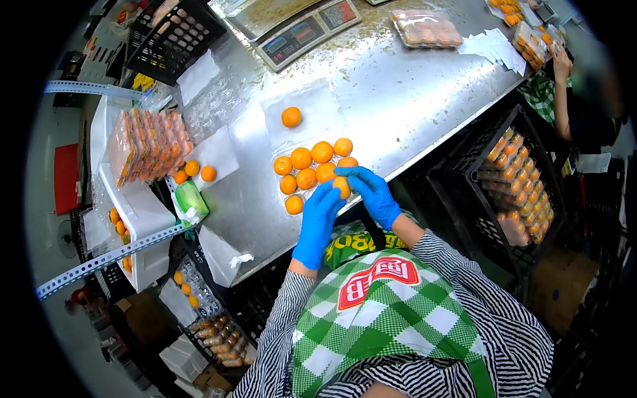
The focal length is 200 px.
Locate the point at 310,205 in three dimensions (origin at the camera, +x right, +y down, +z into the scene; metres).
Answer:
(-0.043, 0.009, 0.393)

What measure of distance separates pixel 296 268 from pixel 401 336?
10.86 inches

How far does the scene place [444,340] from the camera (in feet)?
0.41

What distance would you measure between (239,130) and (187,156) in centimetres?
22.3

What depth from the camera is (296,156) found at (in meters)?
0.49

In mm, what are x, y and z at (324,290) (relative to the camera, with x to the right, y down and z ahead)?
(-13, 138, 296)

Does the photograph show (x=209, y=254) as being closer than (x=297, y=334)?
No

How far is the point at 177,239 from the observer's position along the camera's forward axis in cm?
57.3

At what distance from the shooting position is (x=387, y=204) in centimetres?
35.0

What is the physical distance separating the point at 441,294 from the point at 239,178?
58.3cm

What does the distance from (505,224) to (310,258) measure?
2.131 ft

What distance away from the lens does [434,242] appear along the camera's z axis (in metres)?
0.34

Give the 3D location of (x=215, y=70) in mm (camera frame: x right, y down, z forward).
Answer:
(-425, -474, 531)

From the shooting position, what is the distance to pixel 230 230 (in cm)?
59.2

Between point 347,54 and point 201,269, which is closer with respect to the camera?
point 347,54

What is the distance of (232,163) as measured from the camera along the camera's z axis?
0.57 meters

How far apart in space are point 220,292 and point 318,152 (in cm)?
57.1

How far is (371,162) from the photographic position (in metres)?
0.51

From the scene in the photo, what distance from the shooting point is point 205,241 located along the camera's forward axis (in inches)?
23.91

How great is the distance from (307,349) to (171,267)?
0.76 metres

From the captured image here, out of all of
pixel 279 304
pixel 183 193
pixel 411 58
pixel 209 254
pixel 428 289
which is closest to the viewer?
pixel 428 289

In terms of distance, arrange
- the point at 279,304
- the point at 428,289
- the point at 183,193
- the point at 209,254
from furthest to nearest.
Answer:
the point at 209,254
the point at 183,193
the point at 279,304
the point at 428,289

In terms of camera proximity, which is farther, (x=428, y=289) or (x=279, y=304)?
(x=279, y=304)
